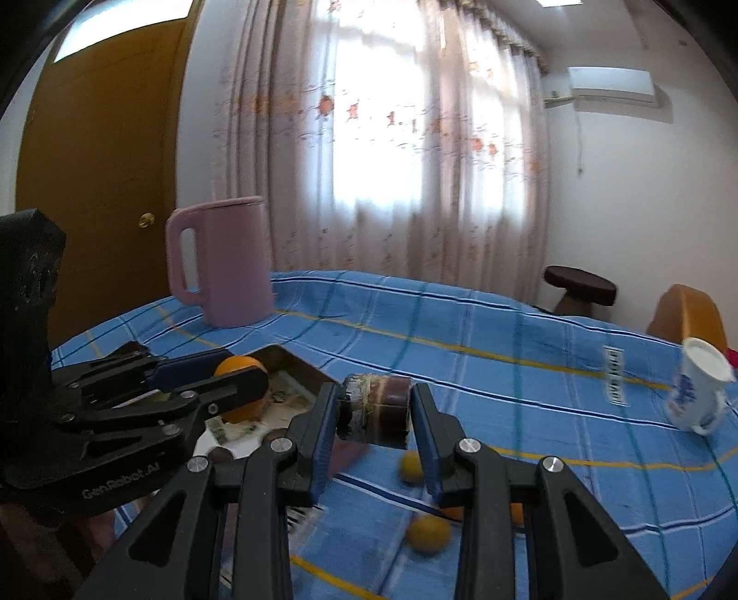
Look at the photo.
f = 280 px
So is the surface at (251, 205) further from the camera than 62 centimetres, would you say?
no

